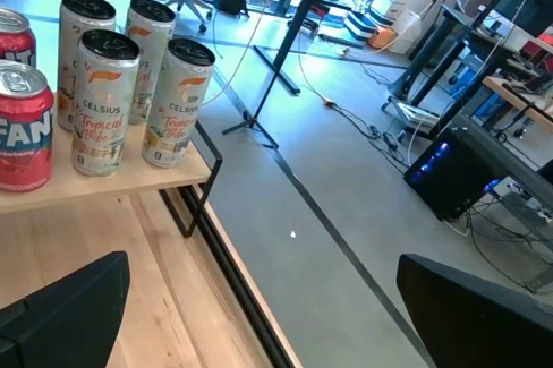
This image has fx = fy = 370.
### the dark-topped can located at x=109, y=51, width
5.3 centimeters

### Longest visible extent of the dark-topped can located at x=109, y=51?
15.6 centimeters

